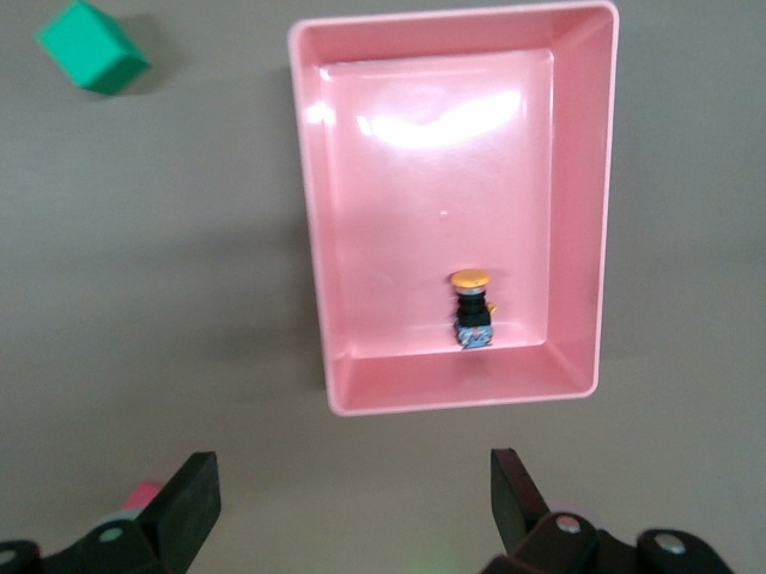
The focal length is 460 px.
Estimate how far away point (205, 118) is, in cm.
44.0
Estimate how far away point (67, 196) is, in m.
0.456
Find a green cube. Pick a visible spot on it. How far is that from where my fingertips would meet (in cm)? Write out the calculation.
Where the fingertips would meet: at (355, 457), depth: about 16.4 cm
Green cube: at (84, 38), depth: about 37.6 cm
Ahead = object depth - fingertip depth = 37.6 - 16.4 = 21.2 cm
Right of the fingertips: about -23.6 cm
Down from the fingertips: about -26.5 cm
Total distance = sqrt(ahead^2 + right^2 + down^2) = sqrt(21.2^2 + (-23.6)^2 + (-26.5)^2) = 41.3 cm
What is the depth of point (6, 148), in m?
0.443
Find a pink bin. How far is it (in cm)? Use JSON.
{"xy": [456, 126], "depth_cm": 44.6}
